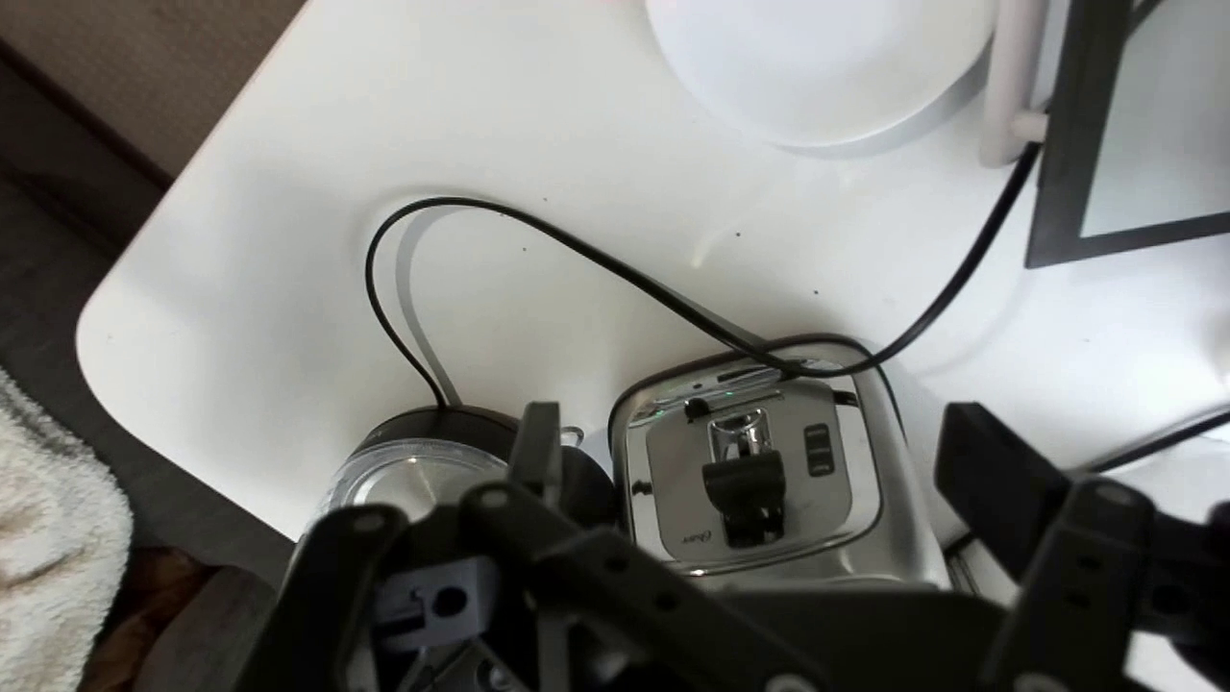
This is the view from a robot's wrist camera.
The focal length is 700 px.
Input: If a line-scan sensor read this frame column by column starting from the left edge, which would it capture first, the small round black button at column 697, row 410 or the shiny chrome toaster?
Output: the small round black button
Input: Held up as a printed transparency and seen from its printed side, which side of the shiny chrome toaster would the small round black button at column 697, row 410 be on, right or left?
Output: left
